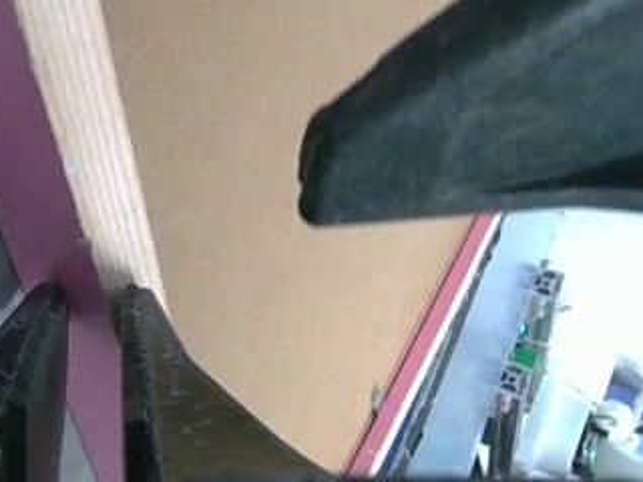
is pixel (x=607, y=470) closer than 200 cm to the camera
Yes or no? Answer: yes
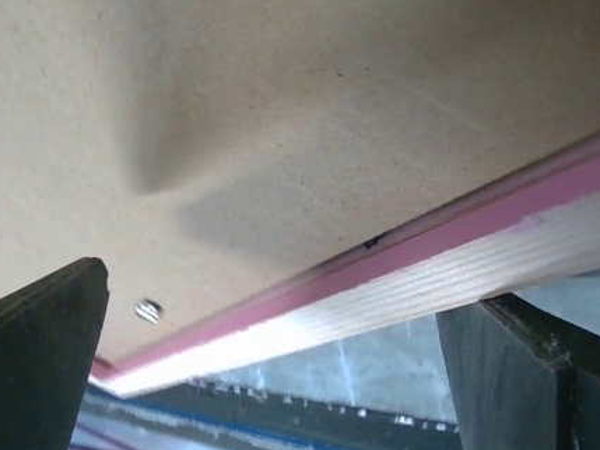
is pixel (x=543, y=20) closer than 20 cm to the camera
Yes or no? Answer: yes
